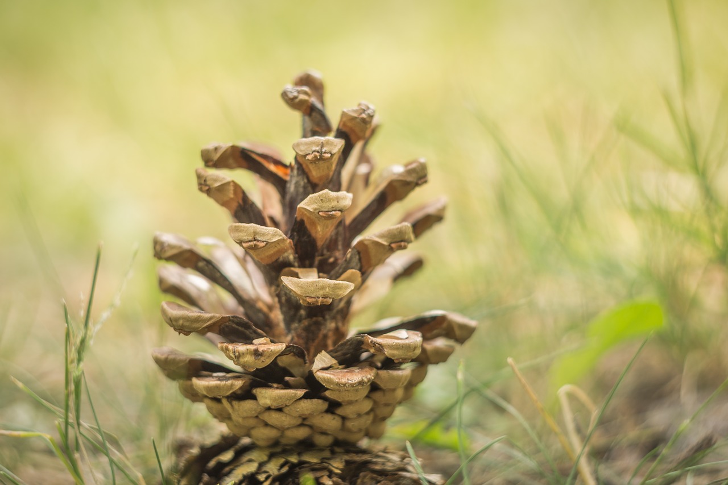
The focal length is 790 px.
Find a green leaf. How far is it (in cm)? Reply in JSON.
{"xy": [606, 339], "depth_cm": 13.7}
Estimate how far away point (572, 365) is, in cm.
14.0
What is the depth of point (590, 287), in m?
0.176
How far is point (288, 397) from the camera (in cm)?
11.0
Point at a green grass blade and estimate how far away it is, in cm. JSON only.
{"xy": [67, 374], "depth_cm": 10.6}
